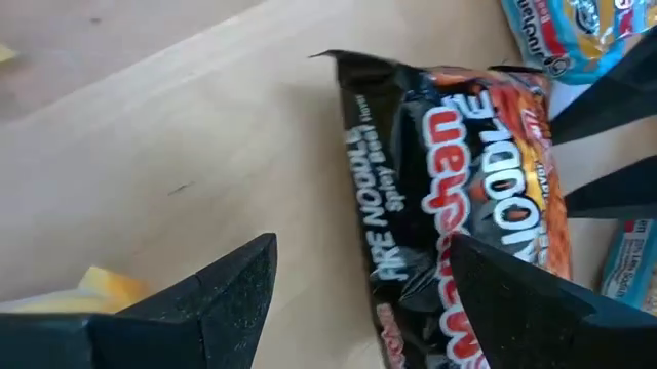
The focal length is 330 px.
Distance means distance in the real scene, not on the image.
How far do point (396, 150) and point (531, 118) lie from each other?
0.189 feet

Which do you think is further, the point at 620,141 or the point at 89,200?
the point at 620,141

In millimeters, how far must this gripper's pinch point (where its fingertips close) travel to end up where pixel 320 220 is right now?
26

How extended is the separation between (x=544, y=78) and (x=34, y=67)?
7.18 inches

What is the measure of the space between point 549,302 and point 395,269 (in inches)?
2.08

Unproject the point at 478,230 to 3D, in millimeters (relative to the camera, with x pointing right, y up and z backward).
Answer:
(49, -14, -111)

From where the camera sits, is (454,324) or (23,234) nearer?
(23,234)

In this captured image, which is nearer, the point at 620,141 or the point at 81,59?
the point at 81,59

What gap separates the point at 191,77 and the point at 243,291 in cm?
7.2

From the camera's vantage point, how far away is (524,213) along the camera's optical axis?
0.116 m

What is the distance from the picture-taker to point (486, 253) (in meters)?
0.088

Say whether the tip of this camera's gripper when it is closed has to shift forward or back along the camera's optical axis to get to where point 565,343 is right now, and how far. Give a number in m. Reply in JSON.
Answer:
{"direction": "back", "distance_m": 0.050}

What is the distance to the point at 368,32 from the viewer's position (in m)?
0.139

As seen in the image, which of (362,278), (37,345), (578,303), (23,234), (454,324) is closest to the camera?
(37,345)

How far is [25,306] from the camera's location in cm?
8.6

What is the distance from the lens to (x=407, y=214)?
10.9 cm

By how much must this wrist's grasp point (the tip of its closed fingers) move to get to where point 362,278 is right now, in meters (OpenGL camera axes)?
(0.003, -0.019, -0.031)

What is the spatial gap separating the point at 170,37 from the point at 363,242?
0.301ft

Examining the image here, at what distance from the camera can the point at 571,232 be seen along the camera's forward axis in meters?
0.216

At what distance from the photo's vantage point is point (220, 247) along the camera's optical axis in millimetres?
113

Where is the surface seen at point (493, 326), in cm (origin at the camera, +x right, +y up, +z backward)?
(4.0, -3.5, -8.2)

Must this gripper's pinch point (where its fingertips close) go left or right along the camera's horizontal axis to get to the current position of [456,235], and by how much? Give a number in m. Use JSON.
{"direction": "right", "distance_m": 0.030}

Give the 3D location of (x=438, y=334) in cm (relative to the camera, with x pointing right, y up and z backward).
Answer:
(3.6, -4.9, -11.0)

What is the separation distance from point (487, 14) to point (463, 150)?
0.108 meters

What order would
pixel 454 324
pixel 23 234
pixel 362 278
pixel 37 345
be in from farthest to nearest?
pixel 362 278
pixel 454 324
pixel 23 234
pixel 37 345

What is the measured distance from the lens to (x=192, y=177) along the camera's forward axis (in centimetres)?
10.8

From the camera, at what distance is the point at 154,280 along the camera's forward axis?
0.104 m
